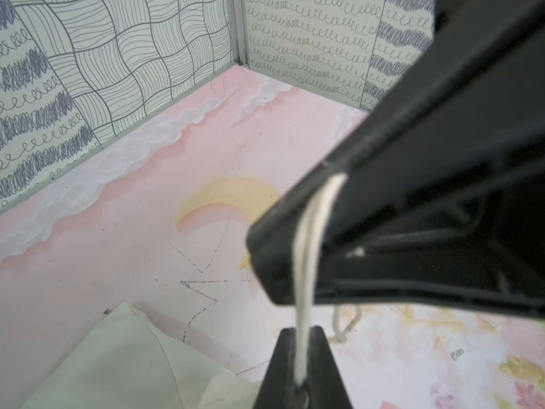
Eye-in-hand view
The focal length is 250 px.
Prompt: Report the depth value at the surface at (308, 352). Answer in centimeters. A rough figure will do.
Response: That's 8 cm.

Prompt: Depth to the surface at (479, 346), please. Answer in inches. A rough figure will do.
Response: Around 10 in.

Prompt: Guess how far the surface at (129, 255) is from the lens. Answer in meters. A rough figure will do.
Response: I'd say 0.34 m.

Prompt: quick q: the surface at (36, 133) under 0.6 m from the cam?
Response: yes

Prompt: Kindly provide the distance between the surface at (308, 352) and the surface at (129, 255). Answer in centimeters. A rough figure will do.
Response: Close to 32 cm.

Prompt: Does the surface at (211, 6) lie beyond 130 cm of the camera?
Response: no

